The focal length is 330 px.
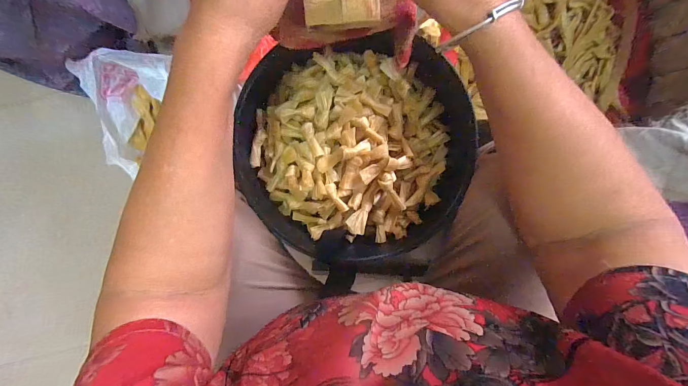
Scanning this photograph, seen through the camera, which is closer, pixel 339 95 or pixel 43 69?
pixel 339 95

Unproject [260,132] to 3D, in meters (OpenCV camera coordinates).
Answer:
(-0.117, -0.084, 0.454)

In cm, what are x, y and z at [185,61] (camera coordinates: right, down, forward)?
(-10.8, -9.0, 22.1)

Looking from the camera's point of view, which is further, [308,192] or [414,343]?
[308,192]

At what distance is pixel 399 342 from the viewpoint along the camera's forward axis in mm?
243

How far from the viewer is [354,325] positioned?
0.23 meters

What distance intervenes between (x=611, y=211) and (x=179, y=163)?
1.025ft

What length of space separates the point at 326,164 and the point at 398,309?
0.750 ft

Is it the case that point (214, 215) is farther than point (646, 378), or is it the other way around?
point (214, 215)

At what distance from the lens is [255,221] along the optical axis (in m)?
0.39

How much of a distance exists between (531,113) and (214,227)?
0.26 metres

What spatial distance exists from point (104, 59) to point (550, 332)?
783 mm

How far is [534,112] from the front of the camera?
238mm

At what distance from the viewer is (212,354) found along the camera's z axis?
274 mm

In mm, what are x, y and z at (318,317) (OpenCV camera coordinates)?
(-20, 99, 260)

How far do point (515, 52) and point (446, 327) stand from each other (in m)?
0.20

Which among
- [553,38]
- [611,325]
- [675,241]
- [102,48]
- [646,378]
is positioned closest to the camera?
[646,378]

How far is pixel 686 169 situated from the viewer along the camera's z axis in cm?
42.9

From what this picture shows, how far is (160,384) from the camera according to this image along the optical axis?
19.7cm

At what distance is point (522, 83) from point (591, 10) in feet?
2.01

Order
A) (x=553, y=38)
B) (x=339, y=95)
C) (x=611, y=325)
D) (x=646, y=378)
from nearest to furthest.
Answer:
1. (x=646, y=378)
2. (x=611, y=325)
3. (x=339, y=95)
4. (x=553, y=38)

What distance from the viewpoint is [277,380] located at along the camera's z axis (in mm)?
216

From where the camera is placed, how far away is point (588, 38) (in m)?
0.67
